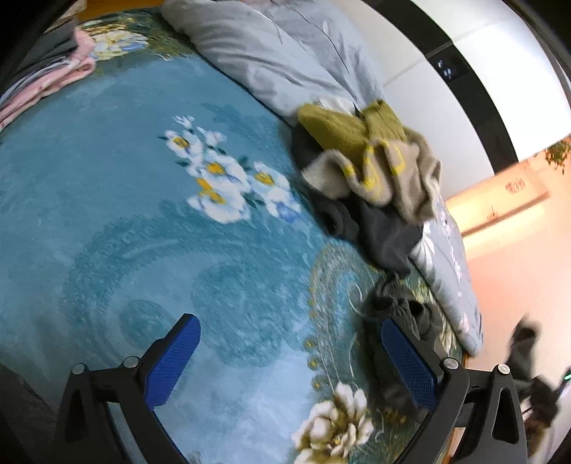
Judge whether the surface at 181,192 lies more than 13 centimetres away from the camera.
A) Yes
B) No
A)
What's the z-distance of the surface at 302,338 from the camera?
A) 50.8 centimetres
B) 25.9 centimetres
B)
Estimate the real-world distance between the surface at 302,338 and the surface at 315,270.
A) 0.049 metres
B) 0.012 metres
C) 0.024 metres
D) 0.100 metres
D)
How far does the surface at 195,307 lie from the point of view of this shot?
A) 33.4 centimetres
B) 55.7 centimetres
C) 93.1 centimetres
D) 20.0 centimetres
D)
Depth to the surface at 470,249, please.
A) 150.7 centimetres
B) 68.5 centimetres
A)
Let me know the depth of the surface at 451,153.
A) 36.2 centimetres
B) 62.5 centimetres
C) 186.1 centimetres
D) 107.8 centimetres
D)
